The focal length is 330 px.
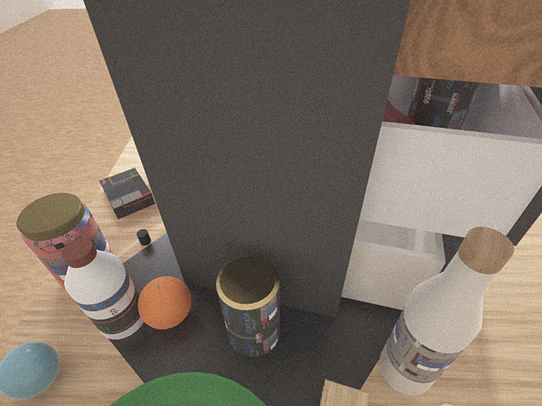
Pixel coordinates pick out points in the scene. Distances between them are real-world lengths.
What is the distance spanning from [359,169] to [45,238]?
0.370 m

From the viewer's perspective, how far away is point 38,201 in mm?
432

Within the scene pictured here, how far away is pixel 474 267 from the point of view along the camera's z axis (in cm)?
23.7

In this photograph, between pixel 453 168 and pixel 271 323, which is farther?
pixel 271 323

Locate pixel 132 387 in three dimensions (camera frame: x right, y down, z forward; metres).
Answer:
(-0.160, 0.214, 0.386)

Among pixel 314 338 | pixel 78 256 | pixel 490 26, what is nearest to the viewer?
pixel 490 26

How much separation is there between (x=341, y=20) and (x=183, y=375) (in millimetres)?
377

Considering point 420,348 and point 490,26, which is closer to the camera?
point 490,26

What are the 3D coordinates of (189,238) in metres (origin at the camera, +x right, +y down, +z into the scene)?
(-0.099, 0.043, 0.406)

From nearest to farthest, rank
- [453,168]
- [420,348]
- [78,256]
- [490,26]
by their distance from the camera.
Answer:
[490,26] < [453,168] < [420,348] < [78,256]

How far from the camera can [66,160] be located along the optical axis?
1875 millimetres

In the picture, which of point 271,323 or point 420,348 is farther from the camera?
point 271,323

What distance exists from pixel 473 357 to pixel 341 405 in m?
0.190

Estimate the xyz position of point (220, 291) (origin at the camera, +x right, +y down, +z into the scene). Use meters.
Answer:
(-0.051, 0.089, 0.336)

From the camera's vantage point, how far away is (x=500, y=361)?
398 millimetres

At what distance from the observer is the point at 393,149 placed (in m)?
0.279

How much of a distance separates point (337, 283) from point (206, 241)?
6.35 inches

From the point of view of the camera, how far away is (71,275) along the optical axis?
1.159 ft

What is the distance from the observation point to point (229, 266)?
1.171ft

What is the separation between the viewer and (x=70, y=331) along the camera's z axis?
43.6 cm

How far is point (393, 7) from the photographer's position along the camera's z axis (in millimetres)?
192

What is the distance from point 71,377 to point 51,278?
16.6 cm

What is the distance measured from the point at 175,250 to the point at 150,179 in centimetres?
11.8
